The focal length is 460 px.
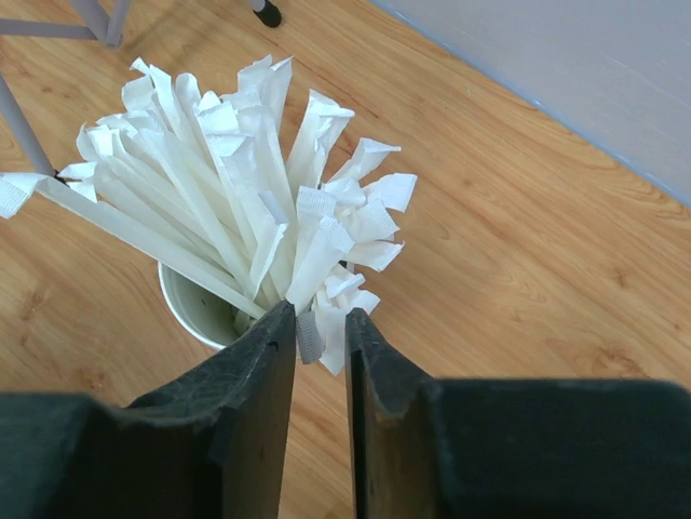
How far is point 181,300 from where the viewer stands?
9.81 inches

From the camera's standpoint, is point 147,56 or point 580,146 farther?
point 147,56

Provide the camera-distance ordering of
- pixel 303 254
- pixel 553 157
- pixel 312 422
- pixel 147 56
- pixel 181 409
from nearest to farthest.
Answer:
1. pixel 181 409
2. pixel 303 254
3. pixel 312 422
4. pixel 553 157
5. pixel 147 56

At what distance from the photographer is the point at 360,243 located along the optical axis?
0.185m

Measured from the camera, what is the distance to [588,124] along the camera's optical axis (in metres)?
0.404

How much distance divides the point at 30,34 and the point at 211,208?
0.915 ft

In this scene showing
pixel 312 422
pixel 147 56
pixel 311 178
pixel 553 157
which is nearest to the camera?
pixel 311 178

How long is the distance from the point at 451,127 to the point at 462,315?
0.561 feet

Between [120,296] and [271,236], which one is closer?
[271,236]

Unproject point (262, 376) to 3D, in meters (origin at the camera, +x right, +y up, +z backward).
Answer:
(-0.018, -0.025, -0.098)

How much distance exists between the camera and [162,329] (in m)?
0.391

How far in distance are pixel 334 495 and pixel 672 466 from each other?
14.59 inches

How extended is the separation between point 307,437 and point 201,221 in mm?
231

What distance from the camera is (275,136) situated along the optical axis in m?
0.189

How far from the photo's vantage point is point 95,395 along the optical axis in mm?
380

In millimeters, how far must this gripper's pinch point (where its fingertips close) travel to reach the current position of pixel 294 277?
31

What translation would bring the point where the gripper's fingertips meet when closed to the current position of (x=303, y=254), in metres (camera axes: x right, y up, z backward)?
(-0.008, 0.019, -0.031)

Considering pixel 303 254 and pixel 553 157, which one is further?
pixel 553 157

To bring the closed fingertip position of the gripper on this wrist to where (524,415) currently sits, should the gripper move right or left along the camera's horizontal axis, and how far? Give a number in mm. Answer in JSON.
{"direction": "right", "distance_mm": 21}

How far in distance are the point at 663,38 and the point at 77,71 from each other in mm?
496

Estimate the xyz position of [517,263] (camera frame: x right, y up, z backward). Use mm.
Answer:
(146, -3, -395)

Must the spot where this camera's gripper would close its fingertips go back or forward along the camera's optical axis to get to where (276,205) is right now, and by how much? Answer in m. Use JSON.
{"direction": "forward", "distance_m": 0.034}

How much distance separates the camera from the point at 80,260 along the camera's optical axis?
406mm

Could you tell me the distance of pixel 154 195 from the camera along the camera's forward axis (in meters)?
0.201

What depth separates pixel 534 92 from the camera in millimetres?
415

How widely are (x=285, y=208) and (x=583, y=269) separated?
304 millimetres

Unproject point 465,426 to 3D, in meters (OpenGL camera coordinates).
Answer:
(0.009, -0.012, -0.033)
